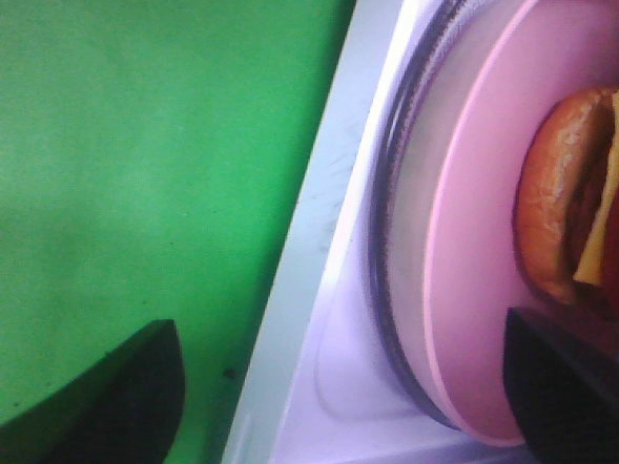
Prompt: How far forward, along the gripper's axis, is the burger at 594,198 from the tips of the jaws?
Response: 98 mm in the pointing direction.

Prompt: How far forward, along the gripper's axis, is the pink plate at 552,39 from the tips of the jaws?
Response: 135 mm in the pointing direction.

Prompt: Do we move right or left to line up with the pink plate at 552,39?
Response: Going by the photo, right.

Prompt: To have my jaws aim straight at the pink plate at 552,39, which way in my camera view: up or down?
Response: The answer is up.

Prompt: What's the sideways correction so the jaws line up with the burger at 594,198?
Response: 106 mm right, more or less.

